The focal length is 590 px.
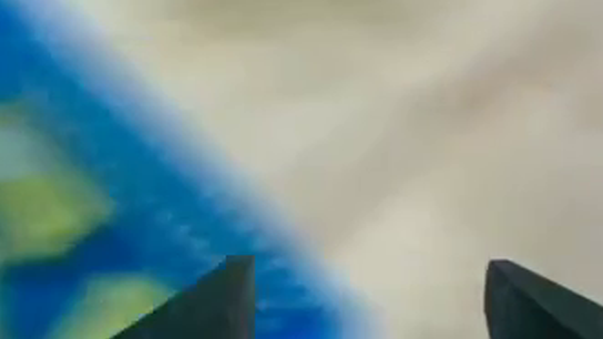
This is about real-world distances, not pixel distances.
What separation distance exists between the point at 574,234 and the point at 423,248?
0.302ft

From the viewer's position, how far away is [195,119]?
0.246m

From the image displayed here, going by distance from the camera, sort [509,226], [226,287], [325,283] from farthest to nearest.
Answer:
[509,226] > [325,283] > [226,287]

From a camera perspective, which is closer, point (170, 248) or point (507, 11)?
point (170, 248)

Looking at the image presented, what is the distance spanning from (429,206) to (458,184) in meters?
0.023

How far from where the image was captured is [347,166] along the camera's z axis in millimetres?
263

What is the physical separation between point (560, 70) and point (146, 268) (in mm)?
263

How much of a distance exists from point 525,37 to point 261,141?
0.186m

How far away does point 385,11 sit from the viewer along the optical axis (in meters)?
0.310

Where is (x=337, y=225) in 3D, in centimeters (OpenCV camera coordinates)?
(1.6, 2.4, 24.9)

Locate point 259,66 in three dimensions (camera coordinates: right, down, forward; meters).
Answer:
(-0.019, -0.046, 0.268)

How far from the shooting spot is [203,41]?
0.263m

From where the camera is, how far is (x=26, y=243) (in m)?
0.199

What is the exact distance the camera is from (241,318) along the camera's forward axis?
0.302 ft

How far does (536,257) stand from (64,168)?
213 millimetres

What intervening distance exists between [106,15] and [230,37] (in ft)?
0.174

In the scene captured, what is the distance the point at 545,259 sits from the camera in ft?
0.924

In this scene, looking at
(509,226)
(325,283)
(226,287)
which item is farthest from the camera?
(509,226)

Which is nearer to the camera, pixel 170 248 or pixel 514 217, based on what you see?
pixel 170 248

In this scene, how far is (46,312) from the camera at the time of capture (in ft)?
0.636

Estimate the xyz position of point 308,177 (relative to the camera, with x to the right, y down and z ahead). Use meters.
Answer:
(0.003, 0.004, 0.254)

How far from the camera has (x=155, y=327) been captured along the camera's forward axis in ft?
0.252

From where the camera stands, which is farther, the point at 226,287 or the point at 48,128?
the point at 48,128
